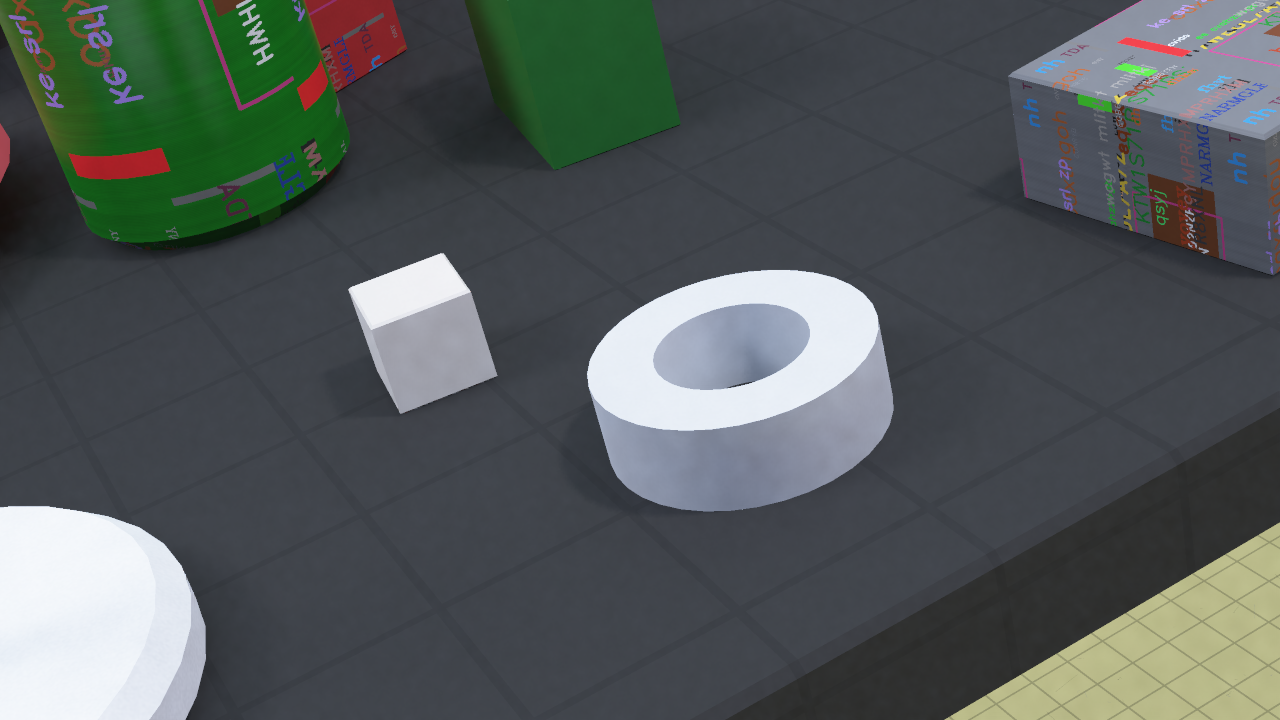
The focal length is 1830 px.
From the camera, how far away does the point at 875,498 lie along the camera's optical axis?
344mm

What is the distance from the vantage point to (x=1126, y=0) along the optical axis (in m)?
0.52

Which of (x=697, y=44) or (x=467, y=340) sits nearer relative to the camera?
(x=467, y=340)

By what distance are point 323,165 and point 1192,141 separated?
0.826 feet

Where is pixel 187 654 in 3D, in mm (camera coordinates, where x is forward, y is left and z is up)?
(332, 82, -53)

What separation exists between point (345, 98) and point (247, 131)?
9.4 cm

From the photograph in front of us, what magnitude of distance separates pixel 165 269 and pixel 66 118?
1.91 inches

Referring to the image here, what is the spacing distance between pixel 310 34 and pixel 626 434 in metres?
0.22

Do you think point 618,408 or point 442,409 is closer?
point 618,408

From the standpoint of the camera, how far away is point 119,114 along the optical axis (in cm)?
49.2

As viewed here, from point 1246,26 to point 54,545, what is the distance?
27.7 cm

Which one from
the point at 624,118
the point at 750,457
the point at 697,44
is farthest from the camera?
the point at 697,44

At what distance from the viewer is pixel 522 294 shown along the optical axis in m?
0.45

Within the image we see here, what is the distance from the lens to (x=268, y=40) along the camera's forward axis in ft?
1.64

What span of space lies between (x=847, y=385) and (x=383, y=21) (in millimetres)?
312

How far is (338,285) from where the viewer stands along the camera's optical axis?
1.560 feet

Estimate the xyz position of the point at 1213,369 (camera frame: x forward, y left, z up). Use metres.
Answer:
(0.354, -0.111, -0.002)

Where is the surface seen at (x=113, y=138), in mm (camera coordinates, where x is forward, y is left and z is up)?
(496, 143, 60)

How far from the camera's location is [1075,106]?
0.40 meters

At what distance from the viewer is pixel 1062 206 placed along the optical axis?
0.42 meters

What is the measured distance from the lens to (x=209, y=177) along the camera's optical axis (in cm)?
50.3

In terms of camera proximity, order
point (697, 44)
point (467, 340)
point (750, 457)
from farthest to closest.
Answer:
point (697, 44)
point (467, 340)
point (750, 457)

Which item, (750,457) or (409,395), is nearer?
(750,457)
